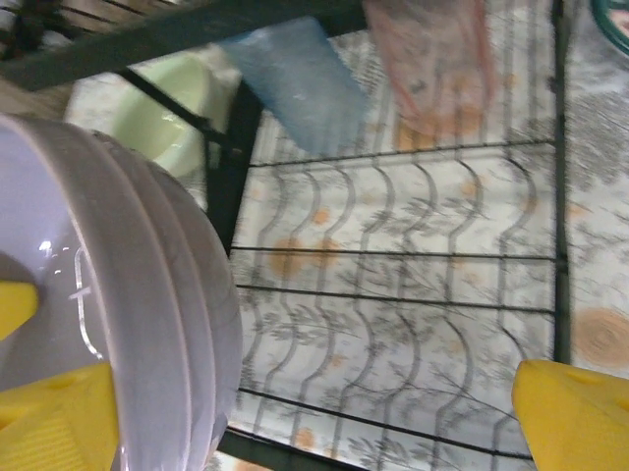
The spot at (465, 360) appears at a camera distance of 11.2 inches.
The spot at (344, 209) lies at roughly 14.5 inches from the camera.
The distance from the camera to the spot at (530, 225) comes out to 11.5 inches.
